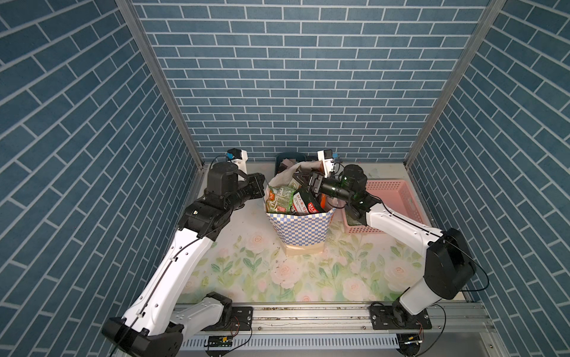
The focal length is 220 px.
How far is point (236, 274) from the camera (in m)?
0.848
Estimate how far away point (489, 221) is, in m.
0.752
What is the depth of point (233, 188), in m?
0.508
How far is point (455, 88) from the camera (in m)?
0.914
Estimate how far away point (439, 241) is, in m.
0.480
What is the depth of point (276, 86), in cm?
93.7
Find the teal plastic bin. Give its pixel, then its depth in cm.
(289, 155), 120.9 cm
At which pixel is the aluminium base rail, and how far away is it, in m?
(266, 320), 0.761 m
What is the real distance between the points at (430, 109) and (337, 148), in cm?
46.9
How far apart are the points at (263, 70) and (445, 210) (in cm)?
99.2
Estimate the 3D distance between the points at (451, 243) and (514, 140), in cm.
47.7
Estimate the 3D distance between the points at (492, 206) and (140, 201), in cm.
123.1
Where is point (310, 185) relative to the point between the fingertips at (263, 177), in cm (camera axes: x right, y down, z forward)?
14.6, 2.7, -1.3
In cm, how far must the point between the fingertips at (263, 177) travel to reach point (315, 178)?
16.5
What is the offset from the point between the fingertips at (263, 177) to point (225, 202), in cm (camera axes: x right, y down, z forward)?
-5.7, 6.2, -20.3
